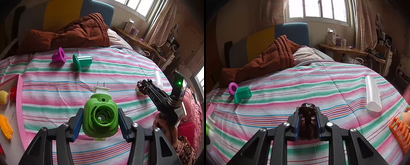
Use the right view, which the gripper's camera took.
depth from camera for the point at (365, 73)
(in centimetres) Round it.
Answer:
Estimated at 30 cm.
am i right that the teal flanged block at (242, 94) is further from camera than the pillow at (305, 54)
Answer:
no
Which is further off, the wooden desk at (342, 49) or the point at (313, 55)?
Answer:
That would be the wooden desk at (342, 49).
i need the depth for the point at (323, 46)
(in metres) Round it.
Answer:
Depth: 0.85 m.
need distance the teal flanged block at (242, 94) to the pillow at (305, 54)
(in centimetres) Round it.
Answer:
Around 41 cm.
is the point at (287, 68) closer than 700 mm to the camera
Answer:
yes
